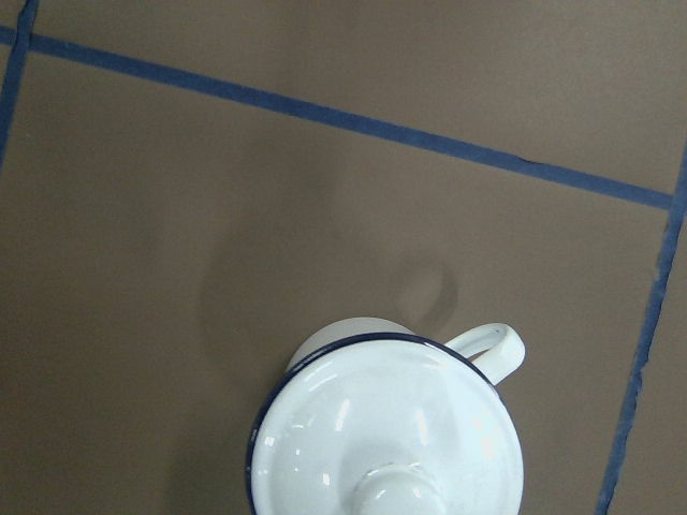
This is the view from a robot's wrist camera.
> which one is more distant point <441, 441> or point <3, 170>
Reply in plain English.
Point <3, 170>, it's more distant.
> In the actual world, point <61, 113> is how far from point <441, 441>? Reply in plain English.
Best guess: 0.265 meters.
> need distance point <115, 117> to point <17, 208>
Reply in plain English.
~0.076 meters
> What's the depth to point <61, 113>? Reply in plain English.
Looks like 0.281 meters.
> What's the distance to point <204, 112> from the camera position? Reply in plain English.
That's 0.284 meters.
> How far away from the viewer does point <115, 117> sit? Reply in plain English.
0.282 meters.
